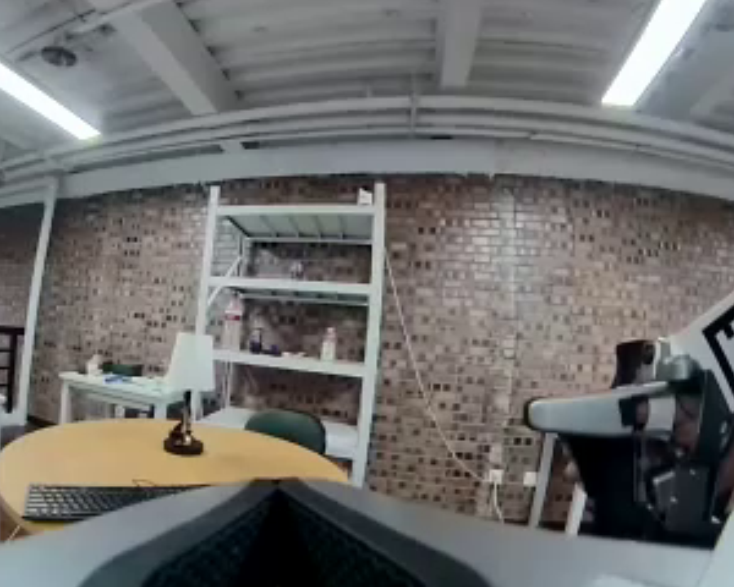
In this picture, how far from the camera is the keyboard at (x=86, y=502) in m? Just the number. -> 0.54
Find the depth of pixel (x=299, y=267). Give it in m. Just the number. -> 2.43
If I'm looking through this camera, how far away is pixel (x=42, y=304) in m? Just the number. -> 2.70
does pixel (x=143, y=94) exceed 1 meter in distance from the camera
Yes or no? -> yes
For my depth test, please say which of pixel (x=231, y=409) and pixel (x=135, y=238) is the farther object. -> pixel (x=135, y=238)
